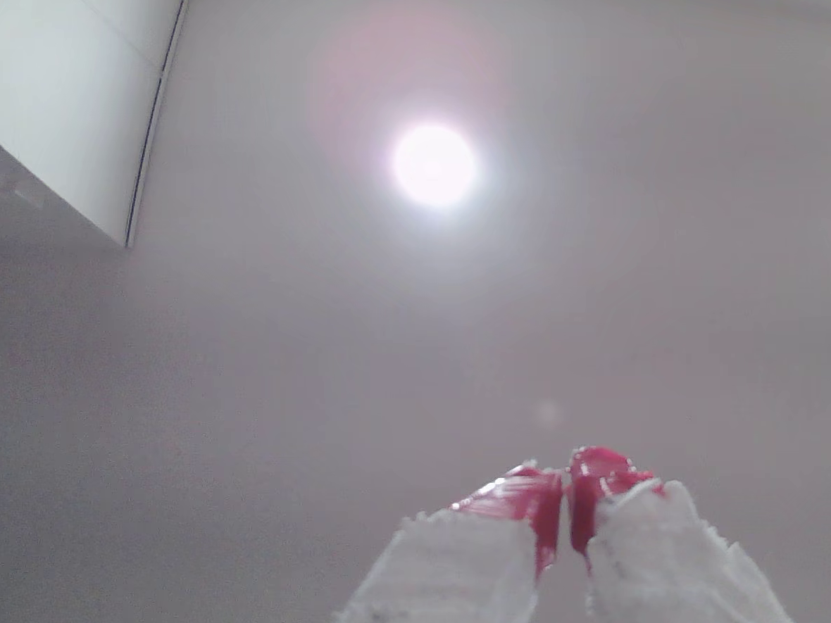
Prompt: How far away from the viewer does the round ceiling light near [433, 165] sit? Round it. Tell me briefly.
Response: About 1.59 m.

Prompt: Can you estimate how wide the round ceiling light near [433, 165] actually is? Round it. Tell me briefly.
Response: The round ceiling light near [433, 165]: about 0.16 m.

